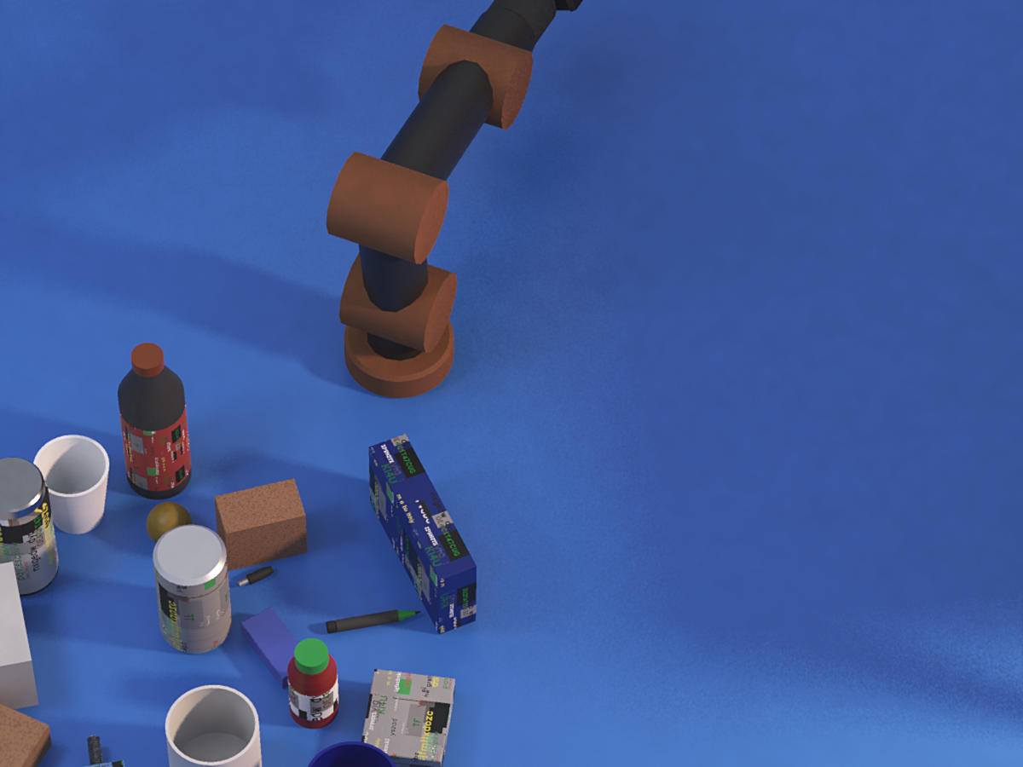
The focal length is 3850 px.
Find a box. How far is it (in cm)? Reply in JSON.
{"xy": [409, 717], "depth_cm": 347.2}
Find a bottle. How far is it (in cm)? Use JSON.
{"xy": [313, 685], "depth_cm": 343.9}
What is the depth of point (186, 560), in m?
3.454
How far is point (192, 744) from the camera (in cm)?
347.8
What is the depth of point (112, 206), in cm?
384.8
